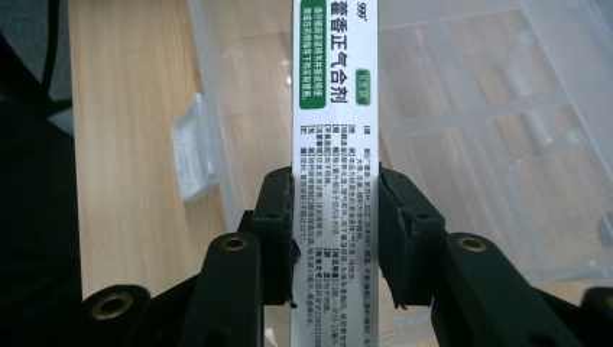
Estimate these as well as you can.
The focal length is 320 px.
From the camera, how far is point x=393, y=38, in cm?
I'd say 36.9 cm.

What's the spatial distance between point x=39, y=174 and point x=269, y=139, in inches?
About 9.1 in apart.

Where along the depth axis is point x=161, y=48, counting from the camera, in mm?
Around 344 mm.

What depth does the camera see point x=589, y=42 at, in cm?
38.5 cm from the camera.

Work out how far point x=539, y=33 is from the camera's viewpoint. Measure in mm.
Maybe 384 mm.

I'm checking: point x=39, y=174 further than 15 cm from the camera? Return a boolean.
true

